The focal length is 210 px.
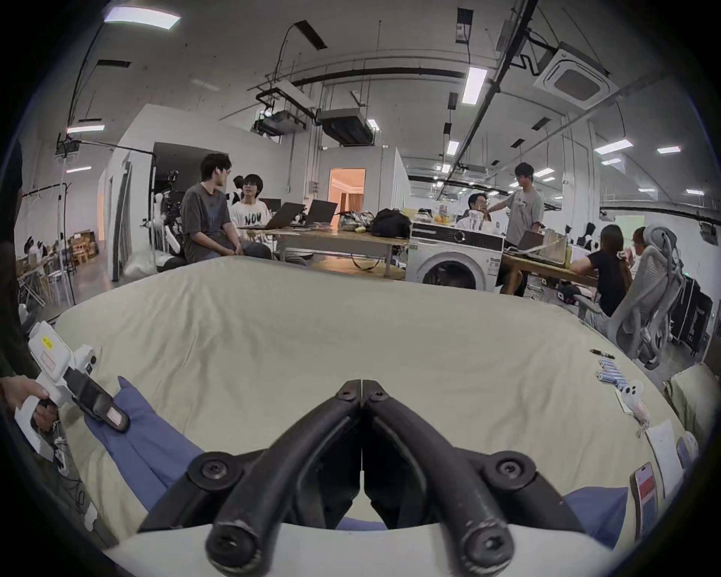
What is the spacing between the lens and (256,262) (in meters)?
1.070

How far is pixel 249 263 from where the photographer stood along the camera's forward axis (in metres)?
1.030

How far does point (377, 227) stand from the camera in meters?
1.215

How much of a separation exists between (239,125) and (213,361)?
20.912 ft

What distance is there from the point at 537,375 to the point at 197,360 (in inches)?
26.45

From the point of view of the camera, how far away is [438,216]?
52.73 inches

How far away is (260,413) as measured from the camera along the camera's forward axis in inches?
9.41

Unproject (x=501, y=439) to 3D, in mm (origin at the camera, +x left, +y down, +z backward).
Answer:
(-195, 209, -205)

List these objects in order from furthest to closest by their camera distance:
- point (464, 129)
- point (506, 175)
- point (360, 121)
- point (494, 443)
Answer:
point (506, 175) → point (464, 129) → point (360, 121) → point (494, 443)

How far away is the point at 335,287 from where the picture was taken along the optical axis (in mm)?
788

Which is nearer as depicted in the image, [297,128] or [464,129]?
[297,128]

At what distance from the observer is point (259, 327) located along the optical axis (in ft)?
1.472

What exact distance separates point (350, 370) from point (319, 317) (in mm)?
212

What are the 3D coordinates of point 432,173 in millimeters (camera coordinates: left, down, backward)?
(-2652, -4218, -6823)

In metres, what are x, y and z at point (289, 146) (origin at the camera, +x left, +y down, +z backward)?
(2.080, -4.197, -5.172)

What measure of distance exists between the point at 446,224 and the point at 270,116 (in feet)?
18.036

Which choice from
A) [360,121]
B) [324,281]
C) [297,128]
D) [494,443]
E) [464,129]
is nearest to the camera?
[494,443]

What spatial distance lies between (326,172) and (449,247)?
589.3 cm

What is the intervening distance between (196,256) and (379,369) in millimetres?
1534

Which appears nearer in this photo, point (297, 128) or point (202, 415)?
point (202, 415)

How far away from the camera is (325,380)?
0.321 m

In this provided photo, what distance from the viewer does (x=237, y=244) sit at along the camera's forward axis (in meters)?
1.446

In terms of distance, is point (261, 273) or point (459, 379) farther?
point (261, 273)
